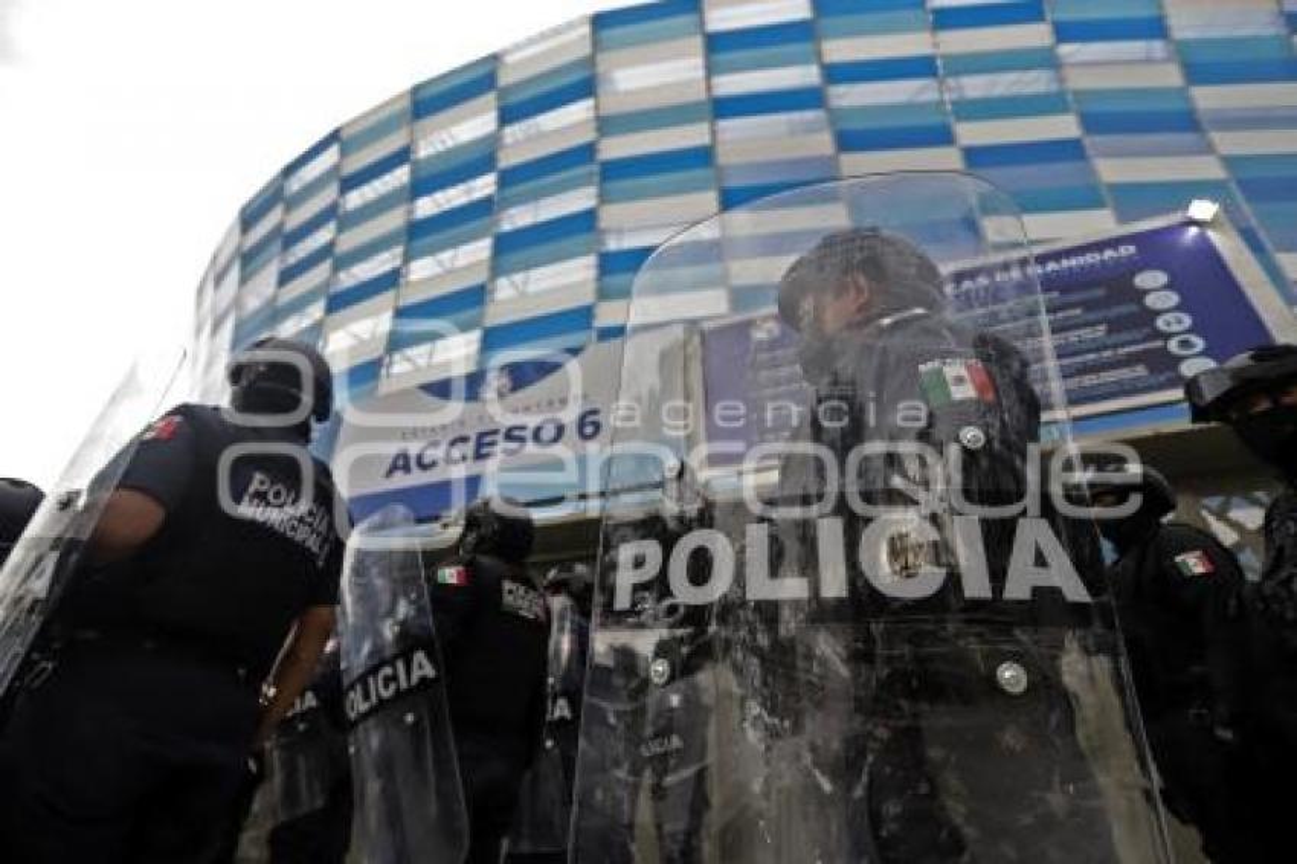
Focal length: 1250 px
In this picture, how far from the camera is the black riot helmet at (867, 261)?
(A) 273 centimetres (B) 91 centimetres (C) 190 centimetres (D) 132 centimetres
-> C
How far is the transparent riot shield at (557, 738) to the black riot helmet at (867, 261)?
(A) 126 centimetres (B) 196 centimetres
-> B
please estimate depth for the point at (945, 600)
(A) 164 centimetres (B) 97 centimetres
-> A
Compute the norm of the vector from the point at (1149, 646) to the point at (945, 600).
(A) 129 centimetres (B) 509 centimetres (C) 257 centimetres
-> A
